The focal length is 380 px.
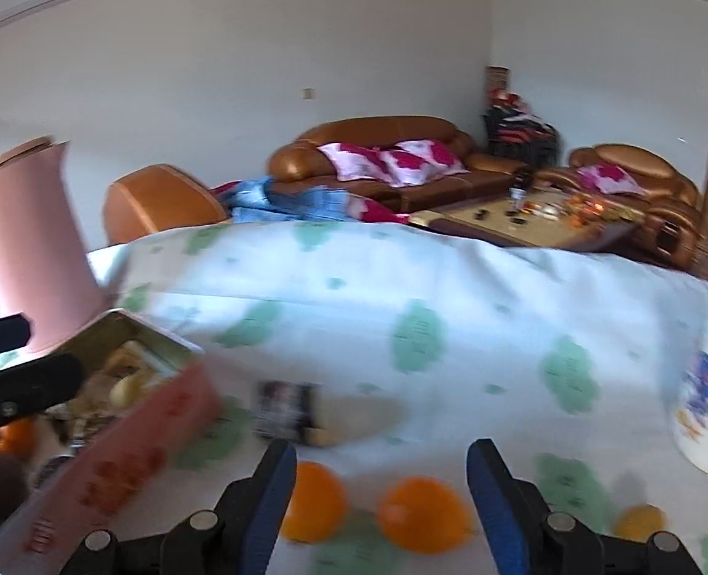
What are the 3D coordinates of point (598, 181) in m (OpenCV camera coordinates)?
(2.030, -0.990, 2.649)

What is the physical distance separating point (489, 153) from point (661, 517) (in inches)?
166.10

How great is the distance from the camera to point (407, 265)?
0.318 m

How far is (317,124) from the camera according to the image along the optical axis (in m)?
2.823

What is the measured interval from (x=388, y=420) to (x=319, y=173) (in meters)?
2.411

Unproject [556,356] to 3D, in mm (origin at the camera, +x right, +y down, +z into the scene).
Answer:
(154, 49, 255)

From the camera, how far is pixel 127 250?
43.8cm

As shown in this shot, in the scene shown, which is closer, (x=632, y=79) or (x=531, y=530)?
(x=531, y=530)

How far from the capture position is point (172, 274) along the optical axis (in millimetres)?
390

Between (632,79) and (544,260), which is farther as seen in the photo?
(632,79)

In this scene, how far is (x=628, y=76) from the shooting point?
8.714ft

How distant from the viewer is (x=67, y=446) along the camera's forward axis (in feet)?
0.670

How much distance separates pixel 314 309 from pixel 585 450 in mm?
242

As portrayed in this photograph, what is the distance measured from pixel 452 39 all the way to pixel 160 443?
14.318ft

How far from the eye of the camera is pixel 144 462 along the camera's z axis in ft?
0.599

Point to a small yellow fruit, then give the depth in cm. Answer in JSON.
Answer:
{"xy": [642, 521], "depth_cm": 11.4}

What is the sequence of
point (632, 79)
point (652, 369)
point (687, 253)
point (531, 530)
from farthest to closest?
point (632, 79), point (687, 253), point (652, 369), point (531, 530)

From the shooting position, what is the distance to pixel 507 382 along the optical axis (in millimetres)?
243
